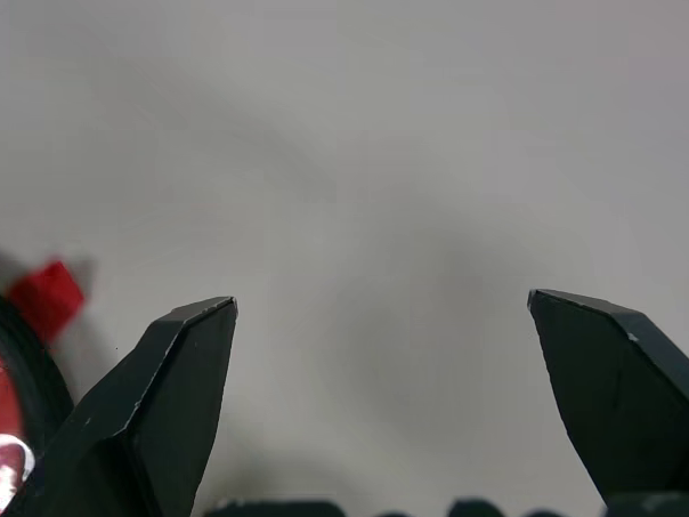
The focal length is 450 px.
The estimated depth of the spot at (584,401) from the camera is 82 millimeters.
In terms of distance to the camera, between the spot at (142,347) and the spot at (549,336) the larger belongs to the spot at (549,336).
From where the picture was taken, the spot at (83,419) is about 58 millimeters away.
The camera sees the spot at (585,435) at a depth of 82 millimeters.
